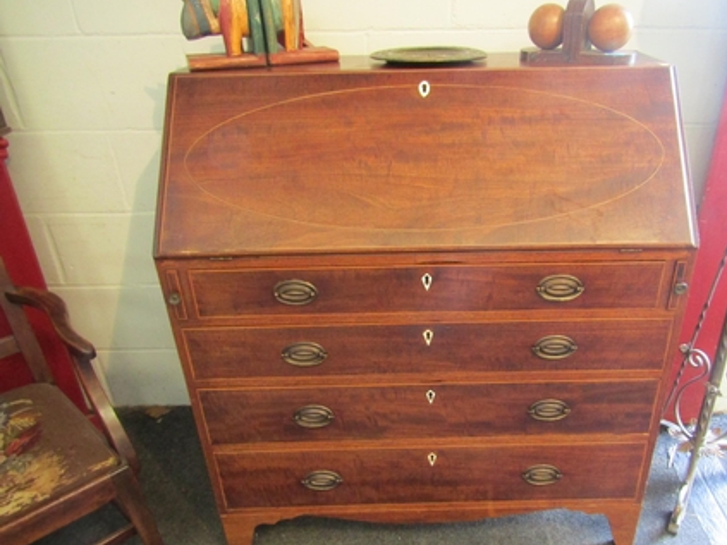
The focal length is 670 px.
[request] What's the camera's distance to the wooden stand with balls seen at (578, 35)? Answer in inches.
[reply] 51.2in.
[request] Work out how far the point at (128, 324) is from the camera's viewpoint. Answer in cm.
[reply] 199.2cm.
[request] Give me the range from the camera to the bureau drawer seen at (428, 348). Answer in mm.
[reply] 1330mm.
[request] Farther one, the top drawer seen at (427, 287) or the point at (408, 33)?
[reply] The point at (408, 33).
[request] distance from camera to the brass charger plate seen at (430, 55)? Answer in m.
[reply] 1.332m.
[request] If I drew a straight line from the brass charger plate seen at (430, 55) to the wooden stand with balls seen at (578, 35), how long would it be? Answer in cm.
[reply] 28.9cm.
